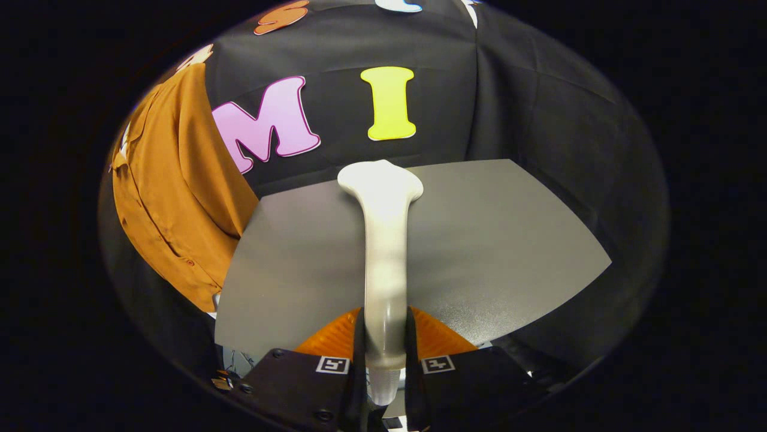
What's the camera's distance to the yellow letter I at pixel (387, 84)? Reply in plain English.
Approximately 46.5 centimetres.

